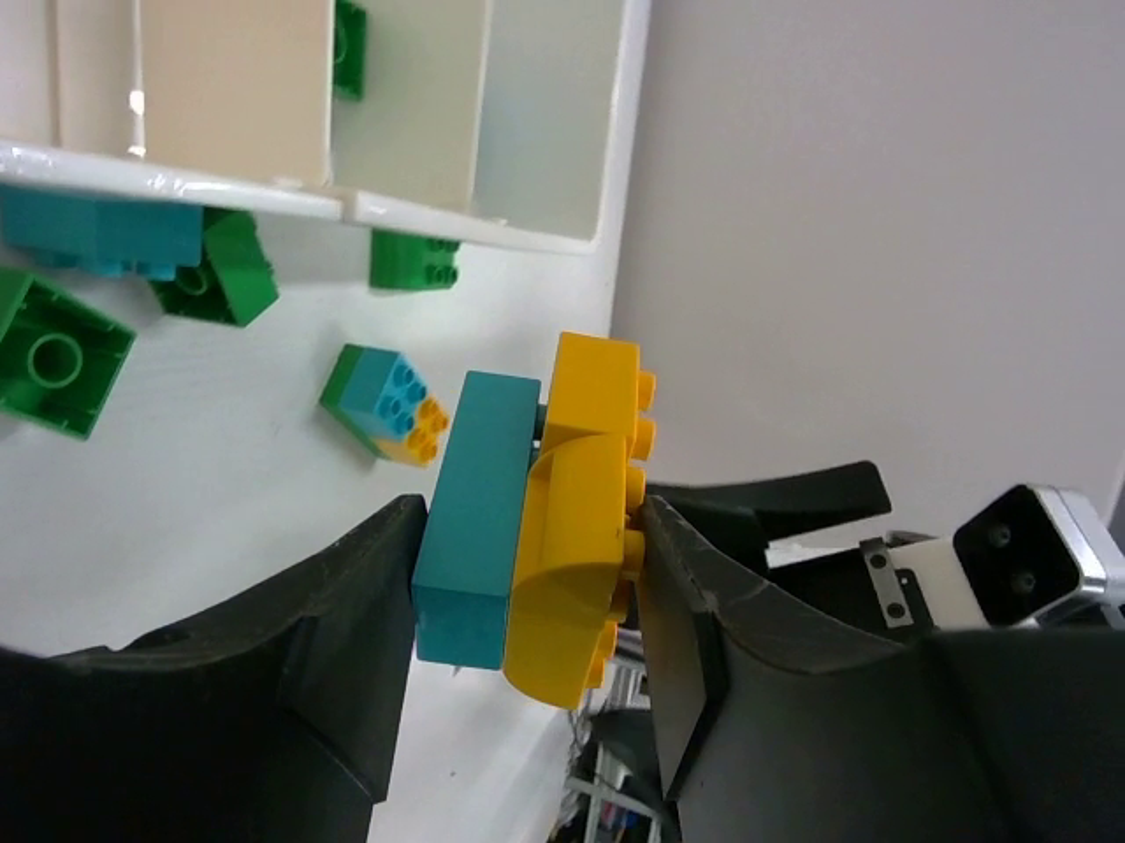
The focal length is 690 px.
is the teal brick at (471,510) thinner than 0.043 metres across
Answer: Yep.
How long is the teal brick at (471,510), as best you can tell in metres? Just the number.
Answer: 0.068
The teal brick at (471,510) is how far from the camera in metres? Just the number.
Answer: 0.141
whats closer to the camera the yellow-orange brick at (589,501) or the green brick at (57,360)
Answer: yellow-orange brick
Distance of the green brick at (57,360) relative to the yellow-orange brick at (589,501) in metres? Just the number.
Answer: 0.138
